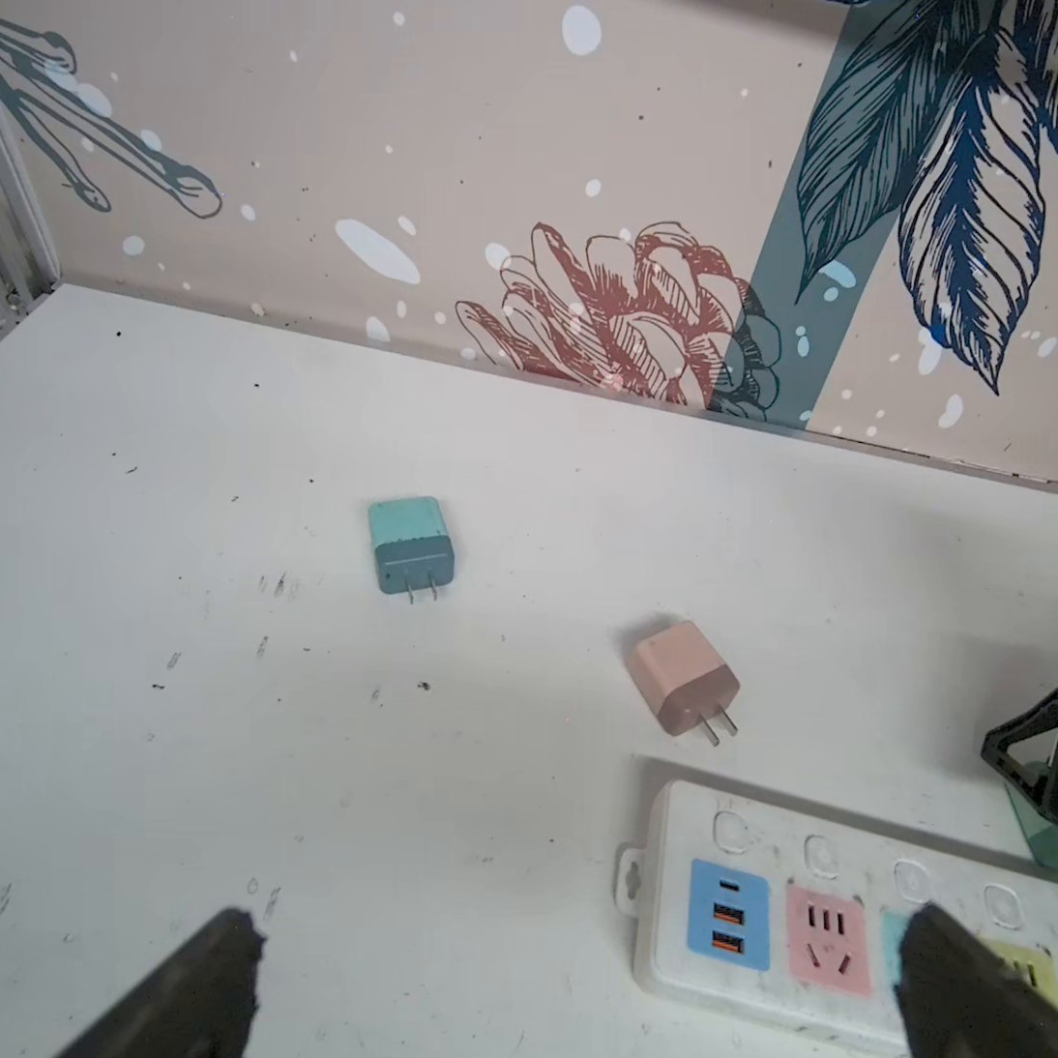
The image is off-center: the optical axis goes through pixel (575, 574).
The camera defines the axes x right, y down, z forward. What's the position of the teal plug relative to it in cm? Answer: (-8.7, -0.6, 35.4)
